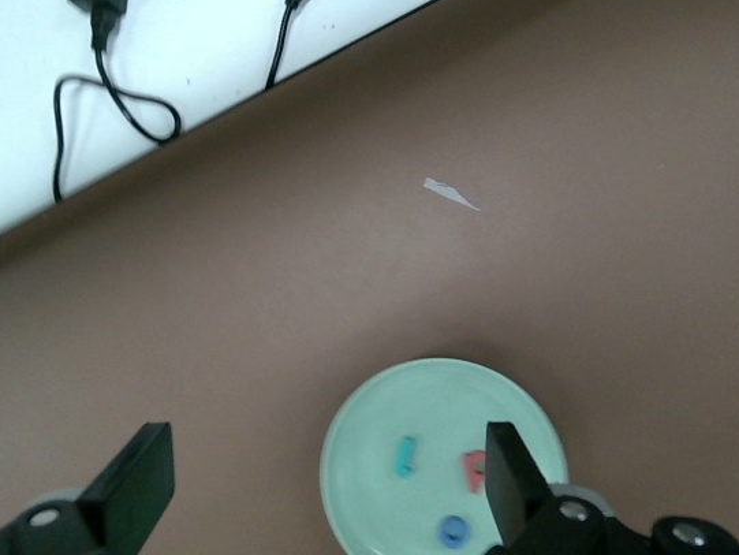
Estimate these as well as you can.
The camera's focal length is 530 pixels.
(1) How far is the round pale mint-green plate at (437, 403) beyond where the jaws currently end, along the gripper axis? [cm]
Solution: 27.8 centimeters
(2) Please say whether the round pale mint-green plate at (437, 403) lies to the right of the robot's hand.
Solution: yes
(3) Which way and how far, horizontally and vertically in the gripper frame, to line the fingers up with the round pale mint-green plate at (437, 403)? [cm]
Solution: right by 7.2 centimeters, then down by 10.8 centimeters
